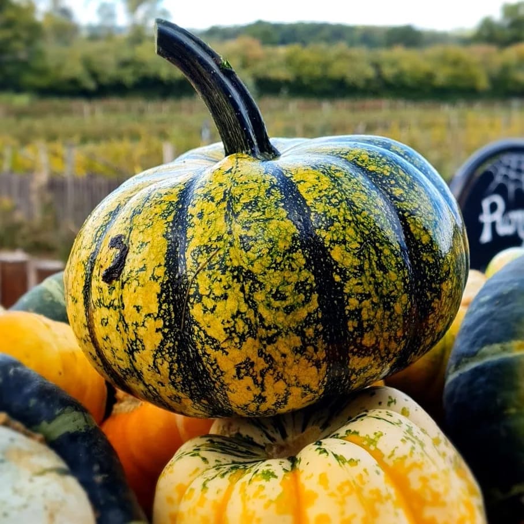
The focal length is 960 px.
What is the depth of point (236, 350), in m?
0.349
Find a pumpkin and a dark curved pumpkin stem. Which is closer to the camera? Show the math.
Pumpkin: at (264, 263), depth ≈ 34.7 cm
Dark curved pumpkin stem: at (217, 90), depth ≈ 40.2 cm
Depths: 34.7 < 40.2
Closer: pumpkin
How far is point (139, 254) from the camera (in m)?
0.362
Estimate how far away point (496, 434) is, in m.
0.376
